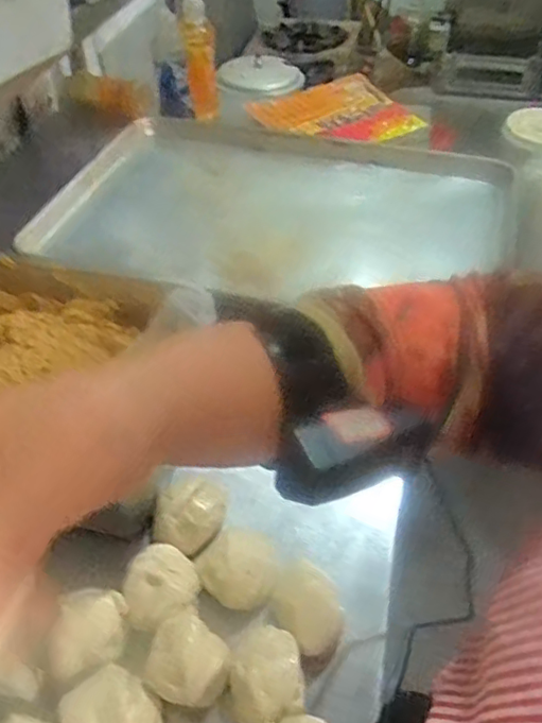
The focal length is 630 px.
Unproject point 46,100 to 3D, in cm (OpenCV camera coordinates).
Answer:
(-49.6, -57.6, 137.8)

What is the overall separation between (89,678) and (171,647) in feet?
0.226

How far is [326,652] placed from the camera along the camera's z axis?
55.9 centimetres

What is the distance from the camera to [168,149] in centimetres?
100.1

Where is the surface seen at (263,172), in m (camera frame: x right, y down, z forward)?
(-0.011, -0.282, 0.934)

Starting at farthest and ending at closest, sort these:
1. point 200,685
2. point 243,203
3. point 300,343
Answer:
point 243,203, point 200,685, point 300,343

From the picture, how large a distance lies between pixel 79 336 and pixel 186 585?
29.6 centimetres

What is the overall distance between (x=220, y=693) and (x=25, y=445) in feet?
1.266

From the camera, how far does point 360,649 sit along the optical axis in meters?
0.558

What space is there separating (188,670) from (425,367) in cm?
35.3

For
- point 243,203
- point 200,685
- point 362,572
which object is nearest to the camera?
point 200,685

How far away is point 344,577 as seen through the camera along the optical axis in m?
0.569

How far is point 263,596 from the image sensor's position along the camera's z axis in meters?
0.568

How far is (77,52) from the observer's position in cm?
140.9

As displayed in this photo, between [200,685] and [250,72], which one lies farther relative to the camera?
[250,72]

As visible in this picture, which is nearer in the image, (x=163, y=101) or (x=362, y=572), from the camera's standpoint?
(x=362, y=572)

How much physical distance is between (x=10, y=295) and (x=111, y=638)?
0.411 metres

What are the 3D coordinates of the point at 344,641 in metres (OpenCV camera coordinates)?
(0.065, 0.247, 0.561)

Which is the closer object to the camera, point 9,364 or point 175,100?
point 9,364

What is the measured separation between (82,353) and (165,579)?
0.265 metres

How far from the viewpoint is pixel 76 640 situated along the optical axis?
1.737ft

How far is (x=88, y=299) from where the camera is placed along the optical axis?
726mm

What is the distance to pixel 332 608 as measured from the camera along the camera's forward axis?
22.35 inches
